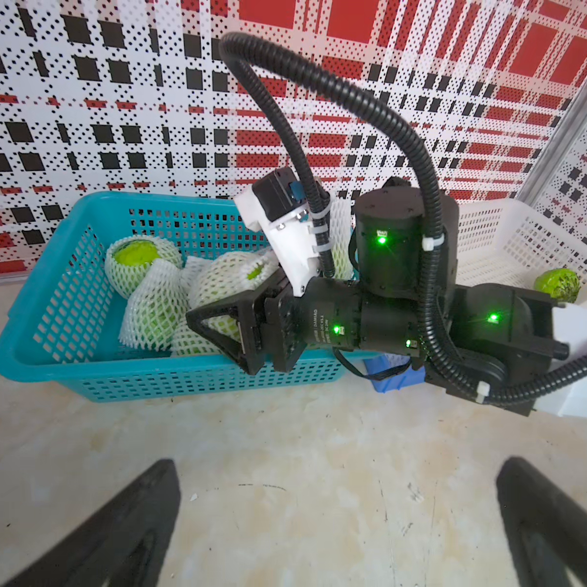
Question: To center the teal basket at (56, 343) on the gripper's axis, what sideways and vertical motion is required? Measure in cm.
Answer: 27.2 centimetres to the left, then 9.9 centimetres down.

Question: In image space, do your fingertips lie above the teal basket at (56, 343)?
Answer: No.

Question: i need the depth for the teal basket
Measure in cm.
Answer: Approximately 31.9 centimetres.

